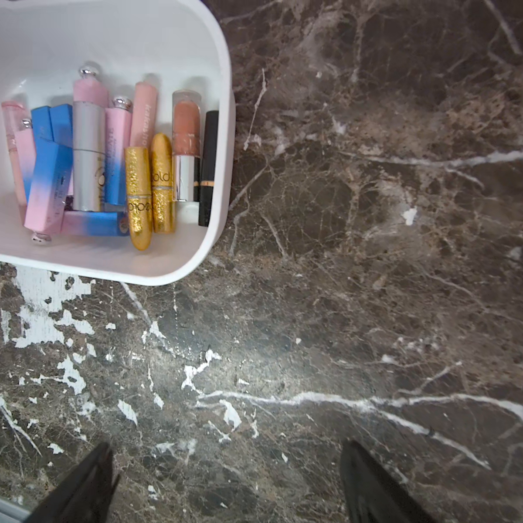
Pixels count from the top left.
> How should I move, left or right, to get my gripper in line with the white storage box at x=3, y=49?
left
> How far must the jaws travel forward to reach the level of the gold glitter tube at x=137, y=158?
about 169 millimeters
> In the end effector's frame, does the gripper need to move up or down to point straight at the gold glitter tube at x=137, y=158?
up
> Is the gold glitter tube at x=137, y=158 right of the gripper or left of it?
left
